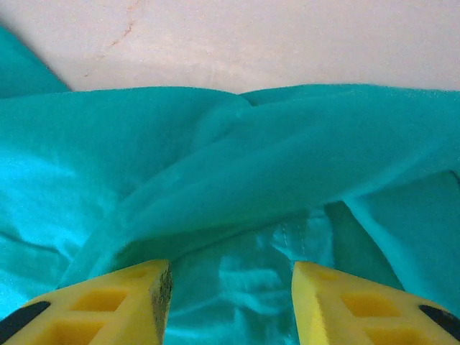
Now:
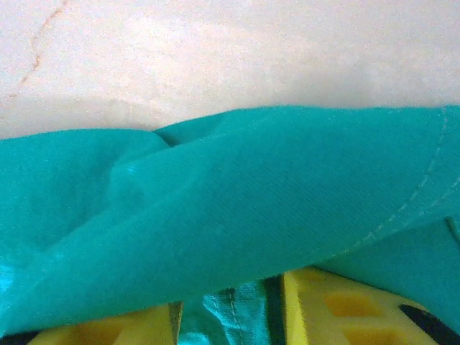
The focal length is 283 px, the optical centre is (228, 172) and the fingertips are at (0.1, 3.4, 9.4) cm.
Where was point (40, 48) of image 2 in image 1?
[134, 17]
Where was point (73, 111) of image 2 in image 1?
[158, 71]
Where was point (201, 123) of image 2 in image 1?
[282, 91]
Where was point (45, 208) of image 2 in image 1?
[147, 147]
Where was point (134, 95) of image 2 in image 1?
[215, 61]
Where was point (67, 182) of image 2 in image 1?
[166, 127]
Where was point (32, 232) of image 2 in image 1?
[137, 165]
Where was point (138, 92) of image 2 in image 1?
[220, 58]
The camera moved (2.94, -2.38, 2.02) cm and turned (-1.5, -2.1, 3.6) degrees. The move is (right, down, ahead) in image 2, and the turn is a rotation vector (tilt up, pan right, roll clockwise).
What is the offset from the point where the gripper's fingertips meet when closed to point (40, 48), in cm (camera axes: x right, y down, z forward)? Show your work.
Same point in image 1: (134, 17)
Lens distortion: small
Corrected for the turn = (134, 17) rotated by (1.5, 2.1, -3.6) degrees = (134, 15)
Disparity in x = 134 - 40 = 94 px
Pixels from centre = 134 - 228 = -94 px
Depth = (focal length × move right - pixels from centre × move ahead) / disparity = (283 × 2.94 - (-94) × 2.02) / 94 = (832.02 - (-189.88)) / 94 = 1021.9 / 94 = 10.9 cm
Right of the camera = (x - centre x) × depth / focal length = (40 - 228) × 10.9 / 283 = -7.2 cm
Down from the camera = (y - centre y) × depth / focal length = (48 - 172) × 10.9 / 283 = -4.8 cm
From the fingertips = (right, down, depth) - fingertips = (-7.2, -4.8, 10.9) - (0.1, 3.4, 9.4) = (-7.3, -8.2, 1.5) cm
Between the fingers? no
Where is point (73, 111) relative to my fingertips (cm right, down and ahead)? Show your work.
Same point in image 1: (158, 71)
Lens distortion: small
Corrected for the turn = (158, 71) rotated by (1.5, 2.1, -3.6) degrees = (162, 68)
Disparity in x = 162 - 73 = 89 px
Pixels from centre = 162 - 228 = -66 px
Depth = (focal length × move right - pixels from centre × move ahead) / disparity = (283 × 2.94 - (-66) × 2.02) / 89 = (832.02 - (-133.32)) / 89 = 965.34 / 89 = 10.8 cm
Right of the camera = (x - centre x) × depth / focal length = (73 - 228) × 10.8 / 283 = -5.9 cm
Down from the camera = (y - centre y) × depth / focal length = (111 - 172) × 10.8 / 283 = -2.3 cm
From the fingertips = (right, down, depth) - fingertips = (-5.9, -2.3, 10.8) - (0.1, 3.4, 9.4) = (-6.0, -5.7, 1.4) cm
Between the fingers? no
